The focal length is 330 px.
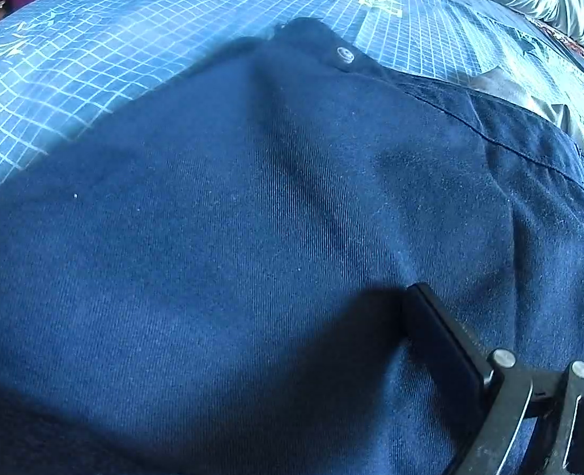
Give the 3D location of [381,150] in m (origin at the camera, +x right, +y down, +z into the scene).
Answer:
(0.035, -0.033, 0.120)

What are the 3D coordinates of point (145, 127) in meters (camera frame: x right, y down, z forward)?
(-0.055, -0.041, 0.109)

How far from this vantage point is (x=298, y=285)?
0.091 m

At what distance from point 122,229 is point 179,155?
0.108ft

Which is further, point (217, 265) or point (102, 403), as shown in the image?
point (217, 265)

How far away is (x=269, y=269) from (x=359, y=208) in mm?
36

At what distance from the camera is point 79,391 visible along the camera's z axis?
0.066 metres

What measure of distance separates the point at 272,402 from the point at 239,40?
209mm

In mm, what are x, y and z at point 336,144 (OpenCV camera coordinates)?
(16, -33, 114)

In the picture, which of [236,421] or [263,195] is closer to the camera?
[236,421]

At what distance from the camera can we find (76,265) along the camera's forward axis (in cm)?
8.1

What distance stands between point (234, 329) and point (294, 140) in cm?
6.7

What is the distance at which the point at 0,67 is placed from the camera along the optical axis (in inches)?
5.51

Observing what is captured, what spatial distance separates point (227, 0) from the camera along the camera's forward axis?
0.229 meters

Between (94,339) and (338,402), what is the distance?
67 mm

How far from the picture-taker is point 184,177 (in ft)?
0.327

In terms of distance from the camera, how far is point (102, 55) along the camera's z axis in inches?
6.11

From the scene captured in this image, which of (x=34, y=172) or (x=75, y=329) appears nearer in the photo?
(x=75, y=329)

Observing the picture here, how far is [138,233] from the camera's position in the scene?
8.9 centimetres

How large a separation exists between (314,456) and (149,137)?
11.5cm

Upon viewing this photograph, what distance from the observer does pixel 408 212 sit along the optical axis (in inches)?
4.28

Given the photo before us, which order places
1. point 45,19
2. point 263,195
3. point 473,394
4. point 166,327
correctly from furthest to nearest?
point 45,19 > point 263,195 > point 166,327 > point 473,394

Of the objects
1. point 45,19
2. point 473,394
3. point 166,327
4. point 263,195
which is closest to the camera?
point 473,394
